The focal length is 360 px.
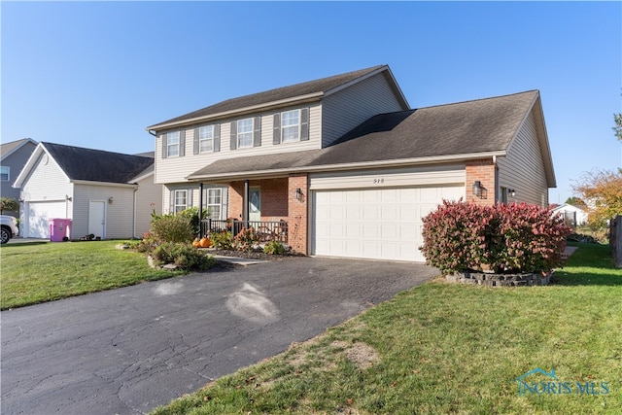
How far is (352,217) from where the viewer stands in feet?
40.1

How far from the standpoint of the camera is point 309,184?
42.8 ft

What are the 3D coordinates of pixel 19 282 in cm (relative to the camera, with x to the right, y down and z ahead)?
(-709, 182, 869)

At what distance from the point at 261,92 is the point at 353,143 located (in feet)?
28.3

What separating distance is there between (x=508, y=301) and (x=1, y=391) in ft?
22.9

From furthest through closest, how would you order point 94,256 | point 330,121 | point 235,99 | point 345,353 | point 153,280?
1. point 235,99
2. point 330,121
3. point 94,256
4. point 153,280
5. point 345,353

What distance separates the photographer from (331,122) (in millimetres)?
15047

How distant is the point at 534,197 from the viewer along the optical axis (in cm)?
1595

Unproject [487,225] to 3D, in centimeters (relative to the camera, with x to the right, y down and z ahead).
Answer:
(380, 40, 768)

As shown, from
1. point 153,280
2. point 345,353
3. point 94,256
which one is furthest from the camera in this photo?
point 94,256

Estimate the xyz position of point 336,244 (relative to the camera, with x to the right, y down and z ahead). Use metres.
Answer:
(0.91, 1.30, 12.55)

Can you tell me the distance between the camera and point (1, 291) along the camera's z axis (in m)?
7.93

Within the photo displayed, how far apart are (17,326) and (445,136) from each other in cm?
1150

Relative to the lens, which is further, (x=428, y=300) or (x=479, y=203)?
(x=479, y=203)

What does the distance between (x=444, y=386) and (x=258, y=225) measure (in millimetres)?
13221

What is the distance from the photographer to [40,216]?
23.3m

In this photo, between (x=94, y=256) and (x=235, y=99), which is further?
(x=235, y=99)

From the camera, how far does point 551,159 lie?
17438 mm

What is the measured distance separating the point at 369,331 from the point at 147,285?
6111mm

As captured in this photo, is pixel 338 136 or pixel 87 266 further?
pixel 338 136

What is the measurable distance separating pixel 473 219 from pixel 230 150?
41.9ft

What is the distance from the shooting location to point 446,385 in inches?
128

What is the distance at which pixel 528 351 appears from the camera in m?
3.99
